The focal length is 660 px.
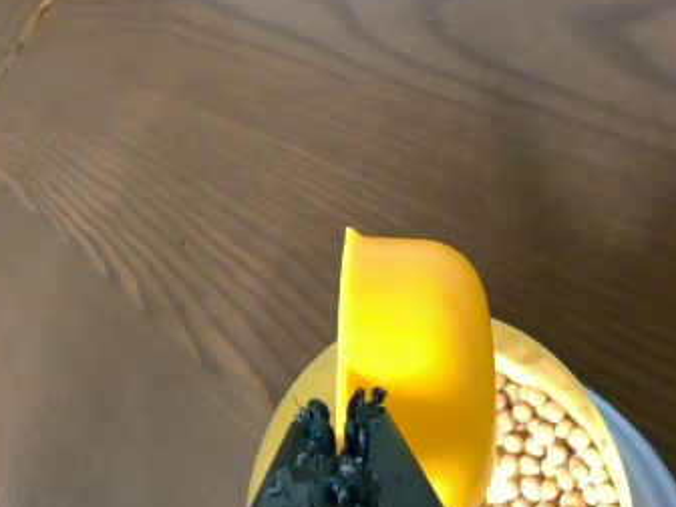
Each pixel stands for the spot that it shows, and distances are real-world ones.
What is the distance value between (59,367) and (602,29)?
1.339ft

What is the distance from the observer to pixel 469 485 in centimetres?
11.2

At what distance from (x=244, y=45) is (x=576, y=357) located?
13.59 inches

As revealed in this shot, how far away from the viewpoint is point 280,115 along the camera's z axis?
0.43m

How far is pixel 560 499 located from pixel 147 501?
0.811 ft

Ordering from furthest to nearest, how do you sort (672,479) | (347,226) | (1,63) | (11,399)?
(1,63)
(11,399)
(347,226)
(672,479)

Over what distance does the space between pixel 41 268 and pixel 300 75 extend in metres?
0.28

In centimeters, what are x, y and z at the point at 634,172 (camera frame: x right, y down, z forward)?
(12.3, -3.4, 27.2)

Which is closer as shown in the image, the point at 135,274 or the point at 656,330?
the point at 656,330

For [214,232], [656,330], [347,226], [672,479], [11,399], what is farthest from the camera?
[11,399]

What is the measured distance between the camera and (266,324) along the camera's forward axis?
0.36 metres

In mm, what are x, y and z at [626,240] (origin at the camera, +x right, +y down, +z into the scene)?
(115, -5, 263)

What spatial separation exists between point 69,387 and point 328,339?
0.22 m

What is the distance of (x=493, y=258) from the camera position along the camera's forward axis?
0.29m

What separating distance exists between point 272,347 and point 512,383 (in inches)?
6.48

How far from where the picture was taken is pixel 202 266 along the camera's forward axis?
1.357 feet

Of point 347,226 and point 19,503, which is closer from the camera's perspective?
point 347,226

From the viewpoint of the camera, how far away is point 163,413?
383 mm

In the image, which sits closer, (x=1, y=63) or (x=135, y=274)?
(x=135, y=274)

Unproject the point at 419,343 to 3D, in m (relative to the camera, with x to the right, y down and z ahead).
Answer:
(0.014, 0.015, 0.110)

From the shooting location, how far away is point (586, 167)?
11.23 inches

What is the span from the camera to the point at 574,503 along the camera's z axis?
7.64 inches

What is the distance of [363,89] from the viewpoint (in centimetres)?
39.0
